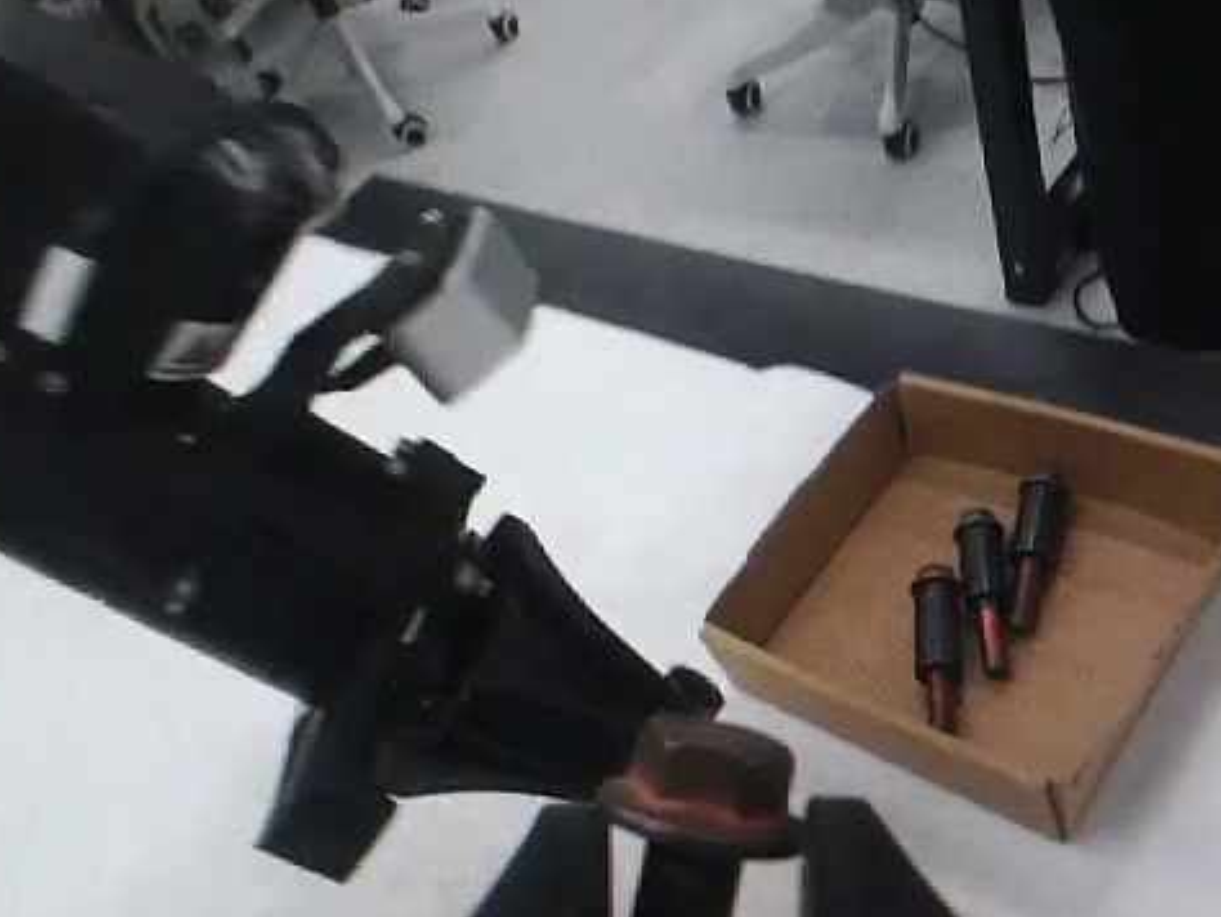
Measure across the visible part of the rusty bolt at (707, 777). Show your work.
Physical size ≈ 1.2 cm
Edge pixels: (692, 845), (719, 725)
Apparent size = √((719 − 692)² + (845 − 725)²) = 123 px
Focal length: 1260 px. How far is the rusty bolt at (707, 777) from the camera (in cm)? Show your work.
Distance = focal length × physical size / apparent size = 1260 × 1.2 / 123 = 12.3 cm
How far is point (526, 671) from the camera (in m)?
0.313
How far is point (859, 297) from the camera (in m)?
0.658
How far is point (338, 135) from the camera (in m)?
2.579
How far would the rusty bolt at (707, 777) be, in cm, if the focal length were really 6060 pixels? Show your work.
Distance = focal length × physical size / apparent size = 6060 × 1.2 / 123 = 59.1 cm
